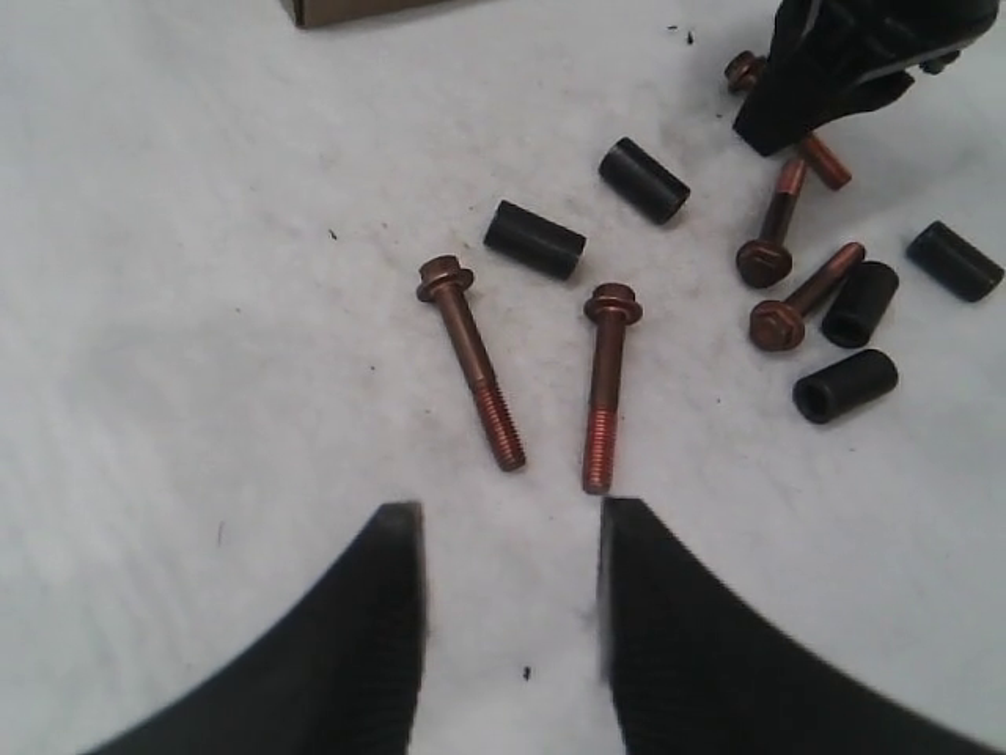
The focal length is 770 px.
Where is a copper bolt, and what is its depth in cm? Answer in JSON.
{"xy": [445, 283], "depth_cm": 25.9}
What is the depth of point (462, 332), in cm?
25.3
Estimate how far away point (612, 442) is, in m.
0.247
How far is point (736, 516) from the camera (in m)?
0.251
